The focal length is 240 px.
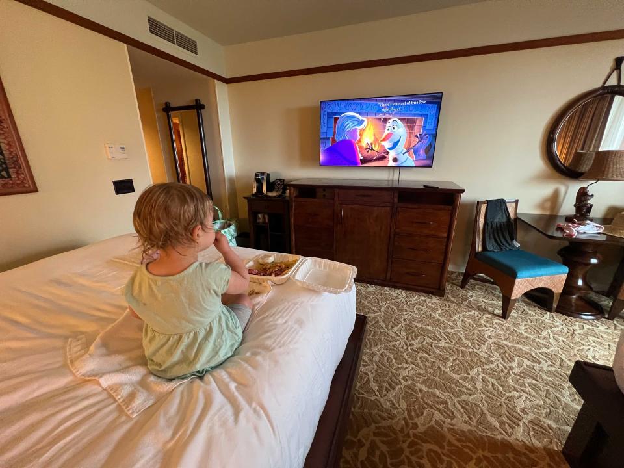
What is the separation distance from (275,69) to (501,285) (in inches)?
122

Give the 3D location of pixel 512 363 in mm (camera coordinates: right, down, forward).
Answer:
(1302, 842, 1588)

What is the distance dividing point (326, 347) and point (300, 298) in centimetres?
23

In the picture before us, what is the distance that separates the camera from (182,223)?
722 millimetres

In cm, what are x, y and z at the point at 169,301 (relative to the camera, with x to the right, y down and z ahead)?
(-43, 21, 74)

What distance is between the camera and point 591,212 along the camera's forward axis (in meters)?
2.23

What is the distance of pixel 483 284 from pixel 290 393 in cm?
253

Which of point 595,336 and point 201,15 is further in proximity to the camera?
point 201,15

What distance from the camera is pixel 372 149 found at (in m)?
2.53

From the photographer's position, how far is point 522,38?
6.77 ft

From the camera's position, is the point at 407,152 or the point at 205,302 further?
the point at 407,152

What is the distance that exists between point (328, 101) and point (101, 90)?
191 cm

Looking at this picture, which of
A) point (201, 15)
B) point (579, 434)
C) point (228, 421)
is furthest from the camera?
point (201, 15)

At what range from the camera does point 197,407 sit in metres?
0.63

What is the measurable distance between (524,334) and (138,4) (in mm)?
4012

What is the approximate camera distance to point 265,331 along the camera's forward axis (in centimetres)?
91

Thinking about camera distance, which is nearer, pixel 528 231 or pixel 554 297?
pixel 554 297

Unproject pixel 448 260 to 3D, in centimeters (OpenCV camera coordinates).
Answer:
(123, 24, 220)

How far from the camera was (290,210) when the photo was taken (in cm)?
258

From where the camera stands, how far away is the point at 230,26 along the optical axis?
96.6 inches

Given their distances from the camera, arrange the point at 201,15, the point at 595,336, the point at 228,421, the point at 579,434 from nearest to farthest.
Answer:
the point at 228,421, the point at 579,434, the point at 595,336, the point at 201,15

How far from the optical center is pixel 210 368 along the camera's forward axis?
30.8 inches

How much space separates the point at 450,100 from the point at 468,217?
1176 millimetres
